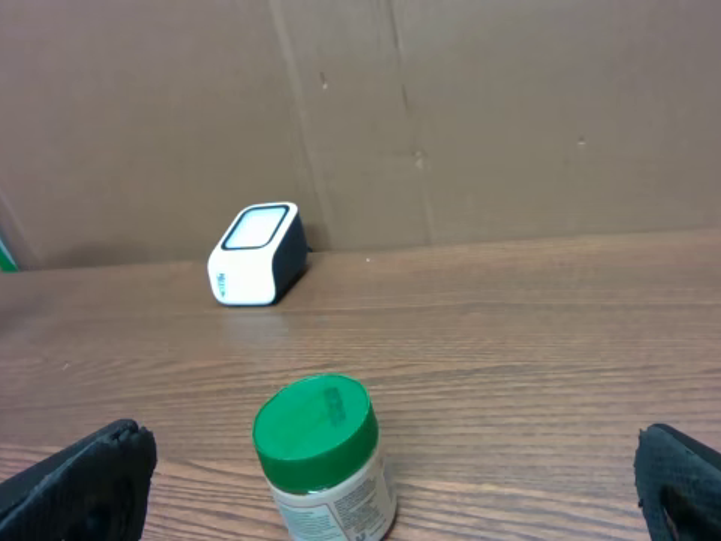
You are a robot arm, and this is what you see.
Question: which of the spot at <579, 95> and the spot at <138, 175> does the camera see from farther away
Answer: the spot at <138, 175>

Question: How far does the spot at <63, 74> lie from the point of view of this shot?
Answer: 73.0cm

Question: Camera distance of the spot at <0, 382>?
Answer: 56.6cm

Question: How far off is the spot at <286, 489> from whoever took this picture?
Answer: 25.4cm

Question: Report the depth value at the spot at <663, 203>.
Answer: 53.4cm

